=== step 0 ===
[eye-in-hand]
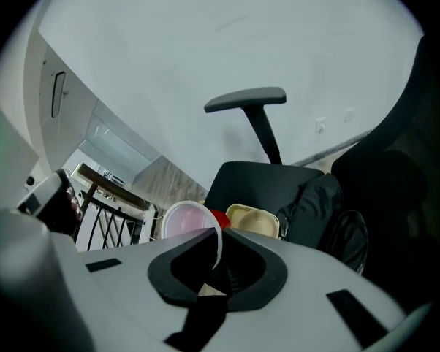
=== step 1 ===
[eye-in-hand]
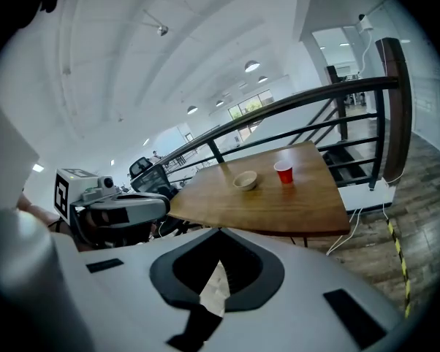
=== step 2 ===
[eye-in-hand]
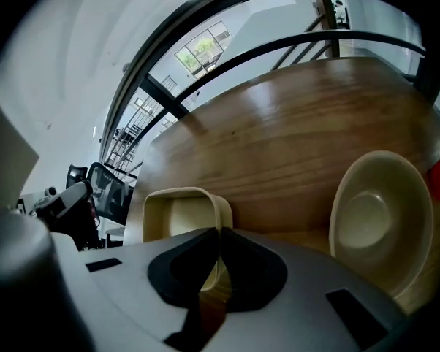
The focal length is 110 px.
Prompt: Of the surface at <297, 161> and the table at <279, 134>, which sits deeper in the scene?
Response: the table at <279, 134>

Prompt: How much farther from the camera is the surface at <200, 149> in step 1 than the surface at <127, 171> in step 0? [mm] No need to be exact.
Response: 3632 mm

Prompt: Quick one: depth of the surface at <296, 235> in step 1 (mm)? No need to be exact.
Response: about 245 mm

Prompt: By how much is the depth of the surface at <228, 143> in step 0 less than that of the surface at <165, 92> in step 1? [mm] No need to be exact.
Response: 3193 mm

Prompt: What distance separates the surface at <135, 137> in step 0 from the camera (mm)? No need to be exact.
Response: about 2554 mm

